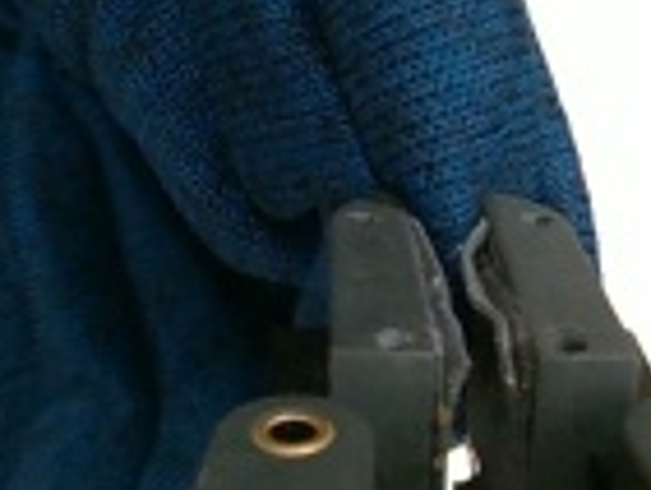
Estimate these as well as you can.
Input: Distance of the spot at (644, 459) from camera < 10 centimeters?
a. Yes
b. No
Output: a. Yes
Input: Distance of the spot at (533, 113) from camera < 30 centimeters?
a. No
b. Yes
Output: b. Yes
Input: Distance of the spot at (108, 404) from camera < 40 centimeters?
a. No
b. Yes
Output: b. Yes
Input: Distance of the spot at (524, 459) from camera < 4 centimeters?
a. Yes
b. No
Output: b. No
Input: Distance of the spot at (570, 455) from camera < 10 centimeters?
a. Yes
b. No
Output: a. Yes
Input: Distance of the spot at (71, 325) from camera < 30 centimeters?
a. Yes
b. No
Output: a. Yes
